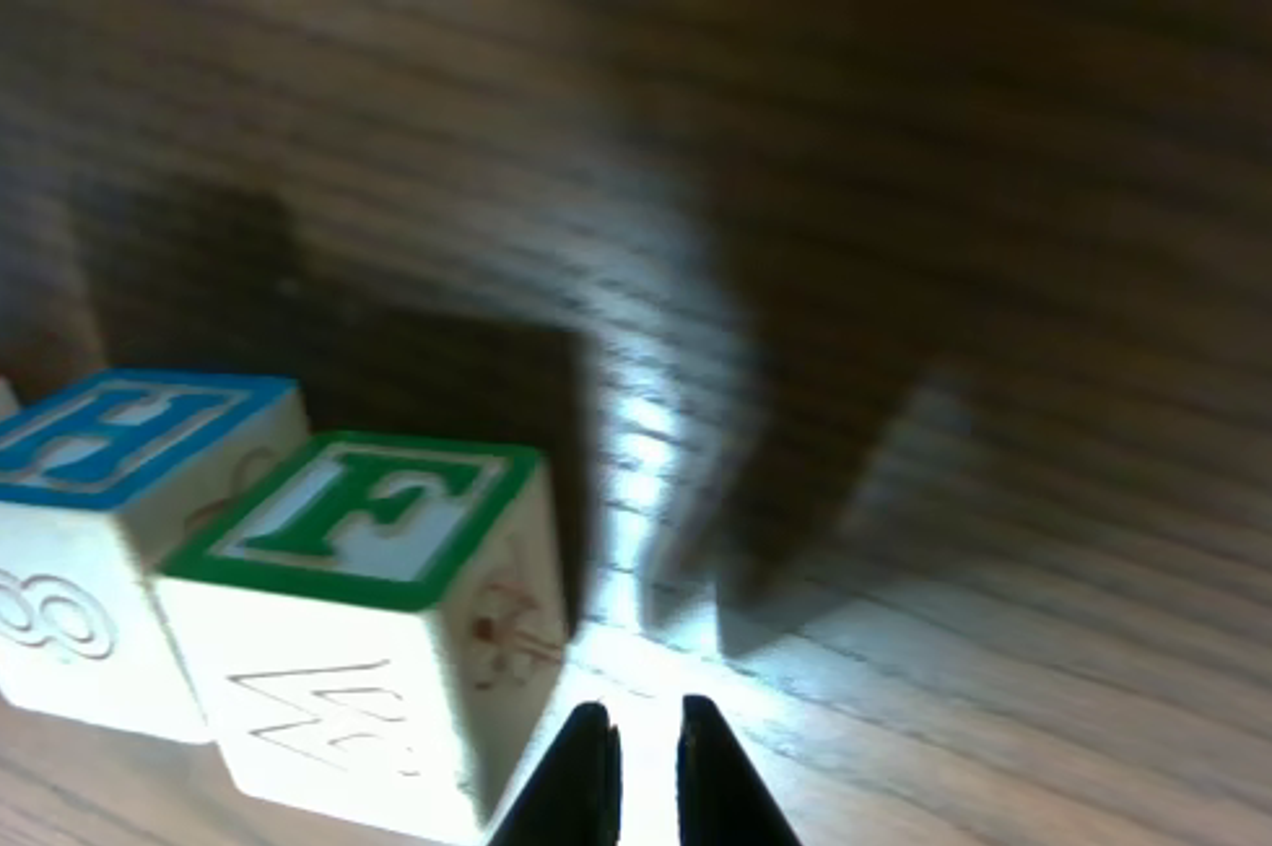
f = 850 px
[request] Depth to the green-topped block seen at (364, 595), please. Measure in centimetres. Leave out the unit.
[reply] 7.6
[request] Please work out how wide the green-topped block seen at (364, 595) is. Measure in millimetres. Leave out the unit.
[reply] 42
